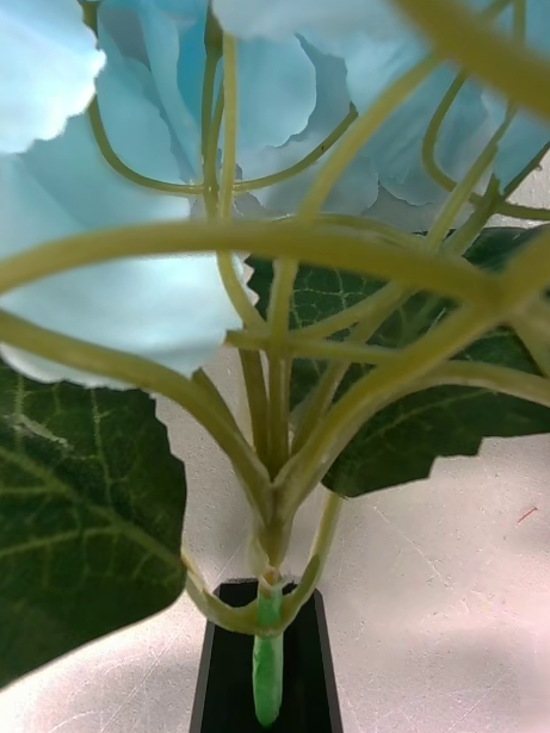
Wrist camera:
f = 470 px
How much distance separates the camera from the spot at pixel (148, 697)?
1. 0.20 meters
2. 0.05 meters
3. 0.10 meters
3

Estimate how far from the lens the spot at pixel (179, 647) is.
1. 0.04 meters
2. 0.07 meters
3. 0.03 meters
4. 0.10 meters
4

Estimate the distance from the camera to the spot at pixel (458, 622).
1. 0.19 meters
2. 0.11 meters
2

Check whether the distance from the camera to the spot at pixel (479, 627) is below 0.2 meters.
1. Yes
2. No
1

